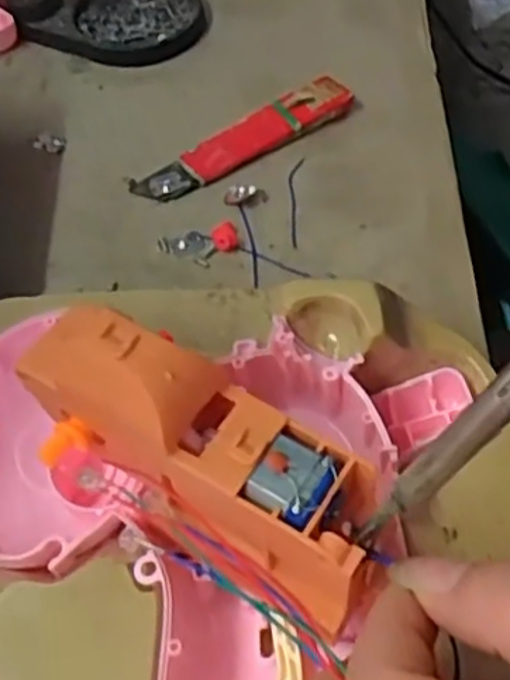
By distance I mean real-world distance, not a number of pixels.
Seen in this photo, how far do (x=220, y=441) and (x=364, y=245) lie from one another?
15.7 cm

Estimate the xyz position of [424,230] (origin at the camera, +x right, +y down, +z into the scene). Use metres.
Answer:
(0.067, -0.044, 0.316)

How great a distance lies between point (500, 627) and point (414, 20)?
1.083 ft

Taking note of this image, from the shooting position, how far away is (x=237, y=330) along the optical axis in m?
0.238

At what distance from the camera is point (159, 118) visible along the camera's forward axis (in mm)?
368

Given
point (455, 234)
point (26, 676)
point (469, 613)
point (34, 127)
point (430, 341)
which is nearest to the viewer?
point (469, 613)

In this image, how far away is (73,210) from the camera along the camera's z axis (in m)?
0.339

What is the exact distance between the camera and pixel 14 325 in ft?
0.801

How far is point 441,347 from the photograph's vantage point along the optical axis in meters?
0.243

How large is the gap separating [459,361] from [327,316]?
0.143ft

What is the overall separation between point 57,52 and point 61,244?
4.83 inches

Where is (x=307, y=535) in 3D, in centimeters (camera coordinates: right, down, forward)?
(1.1, 4.0, 16.9)

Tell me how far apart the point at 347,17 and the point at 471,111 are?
49.4cm

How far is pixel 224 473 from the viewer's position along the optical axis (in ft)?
0.575

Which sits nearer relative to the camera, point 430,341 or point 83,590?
point 83,590

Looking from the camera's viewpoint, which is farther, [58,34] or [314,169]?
[58,34]

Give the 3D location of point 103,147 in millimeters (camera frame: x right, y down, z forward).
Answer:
(-66, -85, 357)

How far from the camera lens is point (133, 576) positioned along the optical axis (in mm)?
200

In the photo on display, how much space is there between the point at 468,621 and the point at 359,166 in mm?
226

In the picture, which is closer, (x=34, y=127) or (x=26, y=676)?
(x=26, y=676)

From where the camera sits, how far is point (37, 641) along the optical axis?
19.3 centimetres

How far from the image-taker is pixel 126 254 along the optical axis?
12.68 inches

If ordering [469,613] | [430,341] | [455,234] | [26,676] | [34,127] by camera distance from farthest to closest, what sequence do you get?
[34,127] → [455,234] → [430,341] → [26,676] → [469,613]
